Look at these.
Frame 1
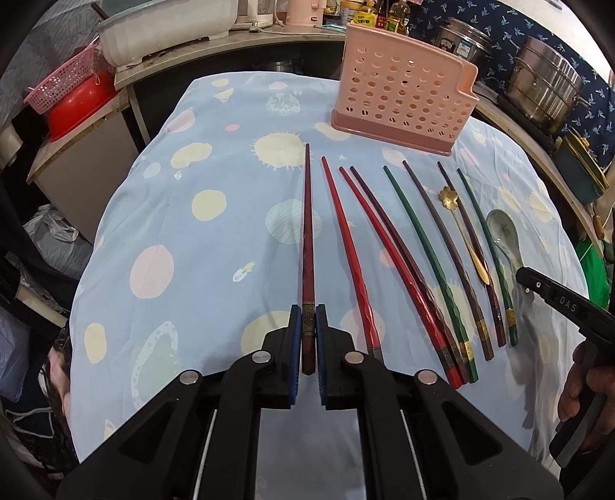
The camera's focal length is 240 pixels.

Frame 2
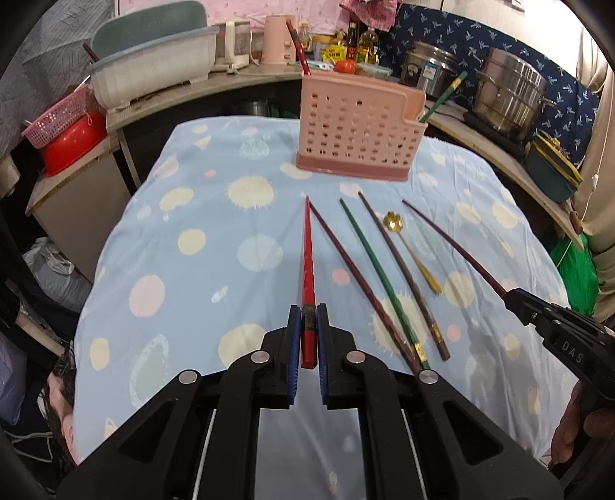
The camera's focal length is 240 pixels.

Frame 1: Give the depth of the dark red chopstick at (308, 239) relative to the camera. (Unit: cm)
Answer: 19.2
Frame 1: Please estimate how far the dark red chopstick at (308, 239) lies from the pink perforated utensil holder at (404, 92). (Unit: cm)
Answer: 21.8
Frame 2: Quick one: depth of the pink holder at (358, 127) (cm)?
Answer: 28.7
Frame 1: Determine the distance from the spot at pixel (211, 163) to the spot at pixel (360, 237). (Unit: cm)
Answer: 17.3
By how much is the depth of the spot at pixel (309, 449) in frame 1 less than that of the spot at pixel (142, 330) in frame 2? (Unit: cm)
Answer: 5.9
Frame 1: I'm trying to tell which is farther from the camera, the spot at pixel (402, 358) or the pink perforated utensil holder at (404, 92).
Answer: pink perforated utensil holder at (404, 92)
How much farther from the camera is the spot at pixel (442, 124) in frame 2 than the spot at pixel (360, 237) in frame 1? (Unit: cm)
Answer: 36.1
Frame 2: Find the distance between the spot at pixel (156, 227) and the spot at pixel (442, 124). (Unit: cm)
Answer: 76.2
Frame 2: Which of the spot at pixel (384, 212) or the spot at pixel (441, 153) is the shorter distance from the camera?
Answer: spot at pixel (384, 212)
